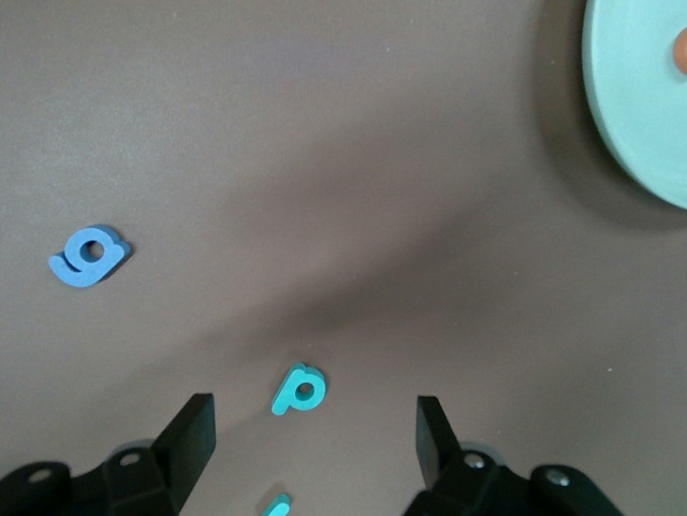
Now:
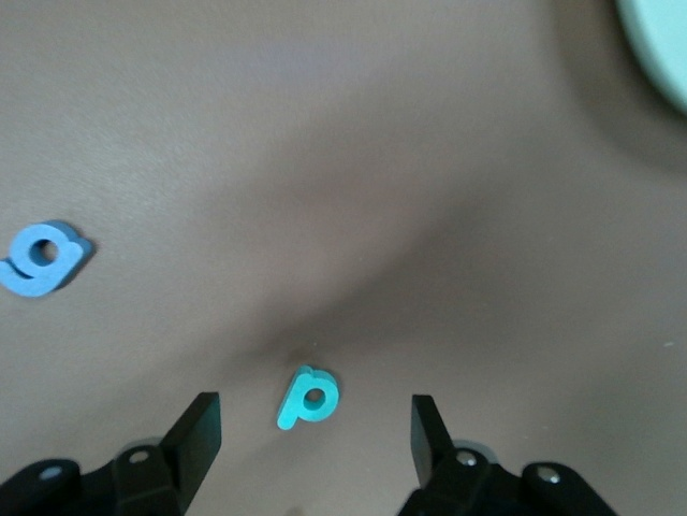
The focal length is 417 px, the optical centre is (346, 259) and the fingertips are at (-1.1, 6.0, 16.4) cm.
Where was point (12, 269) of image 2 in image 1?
[64, 263]
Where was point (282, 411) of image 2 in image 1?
[276, 399]
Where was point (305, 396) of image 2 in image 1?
[297, 388]
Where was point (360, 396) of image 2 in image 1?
[345, 389]
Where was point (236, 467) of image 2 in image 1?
[234, 444]
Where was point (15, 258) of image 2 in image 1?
[68, 254]
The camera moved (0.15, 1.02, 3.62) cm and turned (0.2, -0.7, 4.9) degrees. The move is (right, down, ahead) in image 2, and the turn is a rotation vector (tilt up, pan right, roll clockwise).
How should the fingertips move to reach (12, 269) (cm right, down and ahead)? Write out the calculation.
Same point in image 1: (64, 263)
Lens distortion: small
Without the rotation = (64, 263) rotated by (-0.2, 0.7, -4.9) degrees = (73, 288)
Shift in x = 73 - 12 = 61 px
Pixels from centre = 73 - 346 = -273 px
Depth = (focal length * move right - pixels from centre * move ahead) / shift = (417 * 0.15 - (-273) * 3.62) / 61 = (62.55 - (-988.26)) / 61 = 1050.81 / 61 = 17.2 cm
Right of the camera ~ -14.0 cm
Down from the camera ~ 0.4 cm
Offset = (right, down, depth) - fingertips = (-14.0, 0.4, 17.2) - (-1.1, 6.0, 16.4) = (-12.9, -5.6, 0.8) cm
Between the fingers? no
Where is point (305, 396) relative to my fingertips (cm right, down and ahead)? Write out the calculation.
Same point in image 1: (297, 388)
Lens distortion: small
Without the rotation = (297, 388) rotated by (-0.2, 0.7, -4.9) degrees = (313, 393)
Shift in x = 313 - 305 = 8 px, too small to triangulate
Estimated depth ~ 20.8 cm
Right of the camera = (x - centre x) * depth / focal length = (305 - 346) * 20.8 / 417 = -2.0 cm
Down from the camera = (y - centre y) * depth / focal length = (396 - 259) * 20.8 / 417 = 6.8 cm
Offset = (right, down, depth) - fingertips = (-2.0, 6.8, 20.8) - (-1.1, 6.0, 16.4) = (-0.9, 0.8, 4.4) cm
Between the fingers? no
